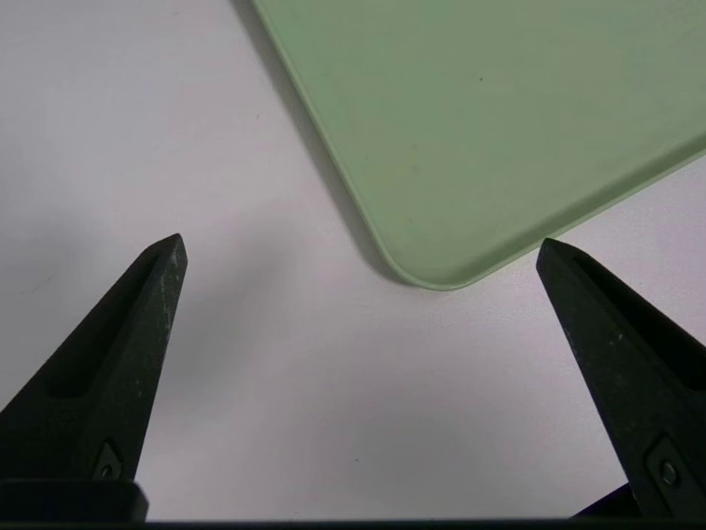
Compute the depth of point x=90, y=470 in camera coordinates. (Unit: inches)
Answer:
The camera is 2.7 inches from point x=90, y=470.
Compute the depth of point x=533, y=493 in camera coordinates. (Unit: inches)
Answer:
The camera is 10.0 inches from point x=533, y=493.
Compute the depth of point x=85, y=250 in camera coordinates. (Unit: inches)
Answer:
The camera is 8.5 inches from point x=85, y=250.
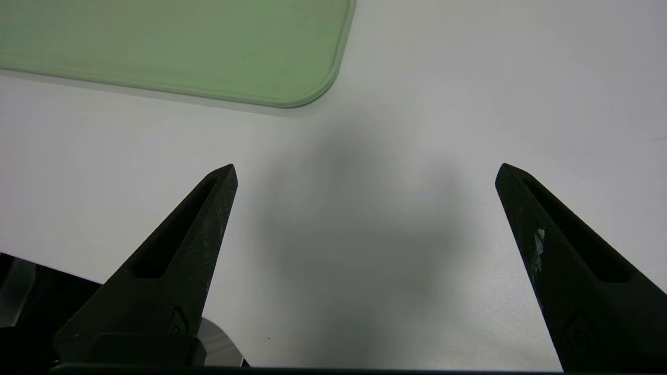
Compute the depth of point x=324, y=310 in camera coordinates. (Unit: inches)
Answer:
The camera is 7.8 inches from point x=324, y=310.
Compute the depth of point x=579, y=161 in camera coordinates. (Unit: inches)
Answer:
The camera is 7.5 inches from point x=579, y=161.
Compute the depth of point x=630, y=239 in camera coordinates. (Unit: inches)
Answer:
The camera is 6.9 inches from point x=630, y=239.
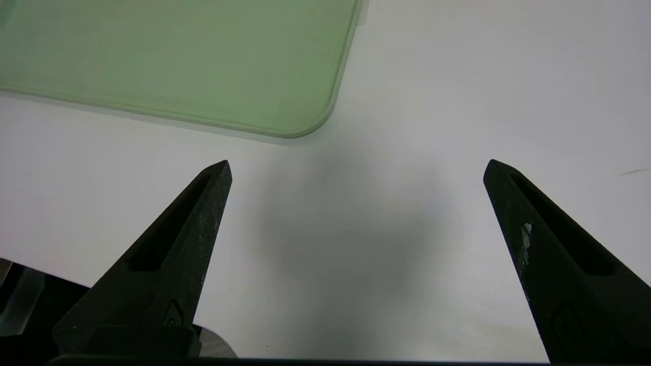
Compute the depth of point x=268, y=247 in camera coordinates. (Unit: inches)
Answer:
The camera is 9.1 inches from point x=268, y=247.
Compute the depth of point x=295, y=45 in camera coordinates. (Unit: inches)
Answer:
The camera is 10.6 inches from point x=295, y=45.
Compute the depth of point x=519, y=231 in camera coordinates. (Unit: inches)
Answer:
The camera is 3.7 inches from point x=519, y=231.
